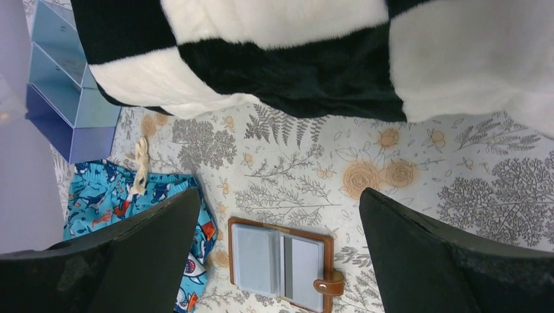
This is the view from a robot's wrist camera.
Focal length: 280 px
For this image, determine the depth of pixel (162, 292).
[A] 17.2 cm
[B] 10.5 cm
B
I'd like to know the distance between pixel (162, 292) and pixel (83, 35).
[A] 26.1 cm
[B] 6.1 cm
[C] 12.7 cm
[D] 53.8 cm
A
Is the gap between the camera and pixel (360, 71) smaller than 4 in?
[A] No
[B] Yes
A
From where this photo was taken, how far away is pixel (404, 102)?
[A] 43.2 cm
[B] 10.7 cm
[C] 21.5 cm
C
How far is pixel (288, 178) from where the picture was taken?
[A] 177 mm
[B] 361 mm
B
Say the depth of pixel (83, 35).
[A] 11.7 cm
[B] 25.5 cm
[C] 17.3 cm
B
